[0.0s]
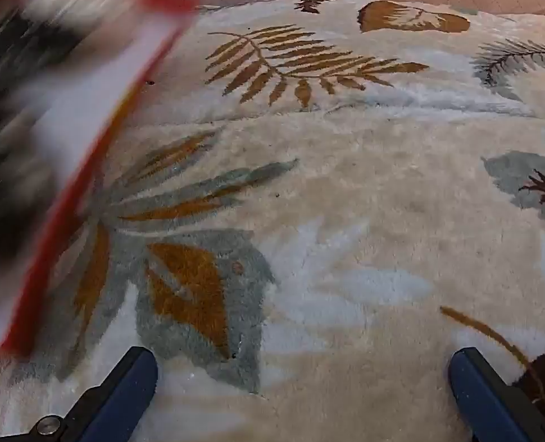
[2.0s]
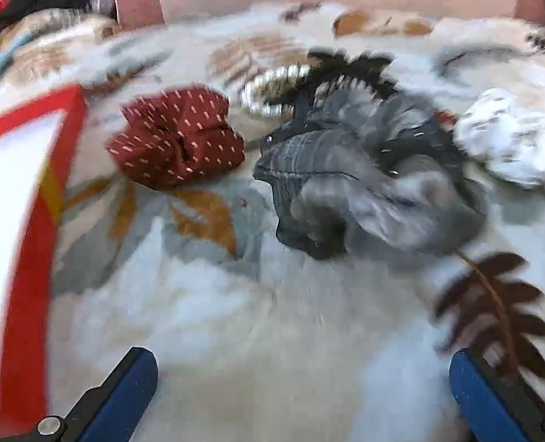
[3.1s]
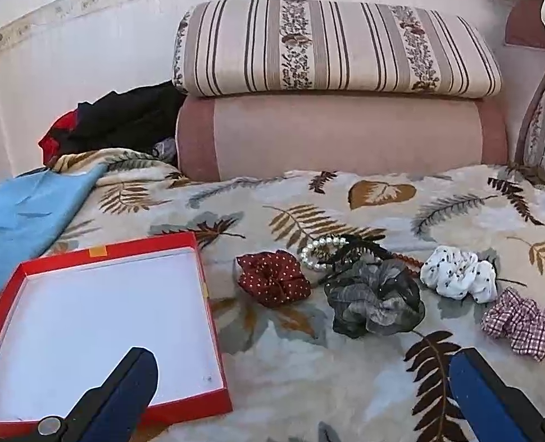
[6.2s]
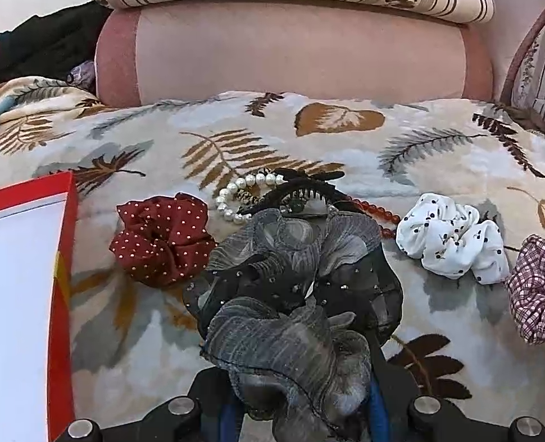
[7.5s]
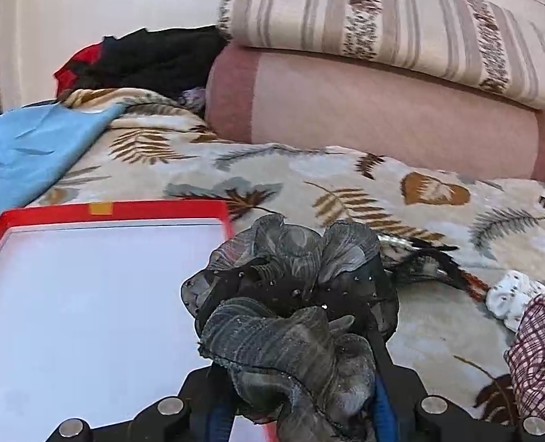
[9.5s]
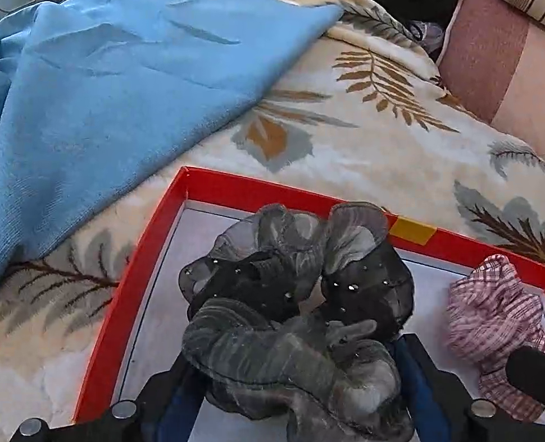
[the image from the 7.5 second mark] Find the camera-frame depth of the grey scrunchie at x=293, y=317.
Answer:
Along the camera's viewing axis, the grey scrunchie at x=293, y=317 is 9.7 centimetres out.
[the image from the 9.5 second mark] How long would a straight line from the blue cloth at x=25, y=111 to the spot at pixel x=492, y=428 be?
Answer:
Measured in 3D, the distance from the blue cloth at x=25, y=111 to the spot at pixel x=492, y=428 is 26.4 centimetres.
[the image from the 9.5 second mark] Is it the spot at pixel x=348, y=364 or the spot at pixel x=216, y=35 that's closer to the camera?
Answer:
Of the spot at pixel x=348, y=364 and the spot at pixel x=216, y=35, nearest the camera position is the spot at pixel x=348, y=364.
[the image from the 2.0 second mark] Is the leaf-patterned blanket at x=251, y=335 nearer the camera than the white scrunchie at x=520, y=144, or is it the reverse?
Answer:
Comparing how far the leaf-patterned blanket at x=251, y=335 and the white scrunchie at x=520, y=144 are from the camera, the nearer is the leaf-patterned blanket.
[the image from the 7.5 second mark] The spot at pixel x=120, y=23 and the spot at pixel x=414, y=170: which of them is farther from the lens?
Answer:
As for the spot at pixel x=120, y=23 and the spot at pixel x=414, y=170, the farther away is the spot at pixel x=120, y=23.
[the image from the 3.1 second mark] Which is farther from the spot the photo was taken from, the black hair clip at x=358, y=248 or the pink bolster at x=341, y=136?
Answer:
Between the black hair clip at x=358, y=248 and the pink bolster at x=341, y=136, the one lying at greater depth is the pink bolster.
